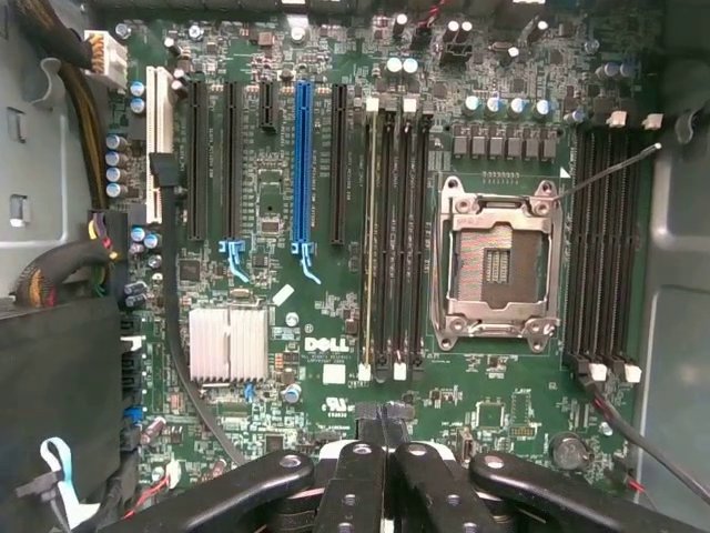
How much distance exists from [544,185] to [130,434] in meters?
0.287

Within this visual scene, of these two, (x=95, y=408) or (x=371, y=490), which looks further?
(x=95, y=408)

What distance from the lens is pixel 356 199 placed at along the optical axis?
0.258m

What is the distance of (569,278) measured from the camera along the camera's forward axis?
262mm

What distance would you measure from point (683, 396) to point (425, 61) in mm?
234

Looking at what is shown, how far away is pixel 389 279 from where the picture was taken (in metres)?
0.258

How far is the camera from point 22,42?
0.197 metres

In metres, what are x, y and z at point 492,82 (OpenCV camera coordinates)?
(0.081, -0.111, 0.253)

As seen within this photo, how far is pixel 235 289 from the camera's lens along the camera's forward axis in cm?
26.0

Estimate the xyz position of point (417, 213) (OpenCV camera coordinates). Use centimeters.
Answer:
(3.7, -3.4, 25.7)

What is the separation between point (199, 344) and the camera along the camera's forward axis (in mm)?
255

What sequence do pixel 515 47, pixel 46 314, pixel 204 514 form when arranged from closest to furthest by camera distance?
1. pixel 204 514
2. pixel 46 314
3. pixel 515 47

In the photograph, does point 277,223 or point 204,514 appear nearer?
point 204,514

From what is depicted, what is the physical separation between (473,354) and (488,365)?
1.2 cm

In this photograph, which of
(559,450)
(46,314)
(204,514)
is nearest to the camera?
(204,514)

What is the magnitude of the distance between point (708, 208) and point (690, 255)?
0.026 m

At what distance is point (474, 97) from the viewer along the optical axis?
9.70 inches

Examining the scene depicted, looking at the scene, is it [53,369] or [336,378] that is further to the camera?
[336,378]

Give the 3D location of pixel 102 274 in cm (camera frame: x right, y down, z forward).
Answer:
(-13.1, 0.1, 22.7)

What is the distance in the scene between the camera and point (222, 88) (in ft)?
0.826

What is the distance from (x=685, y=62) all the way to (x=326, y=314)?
0.799 feet

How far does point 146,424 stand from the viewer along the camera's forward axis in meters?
0.268

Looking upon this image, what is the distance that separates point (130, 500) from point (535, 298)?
27.3 cm
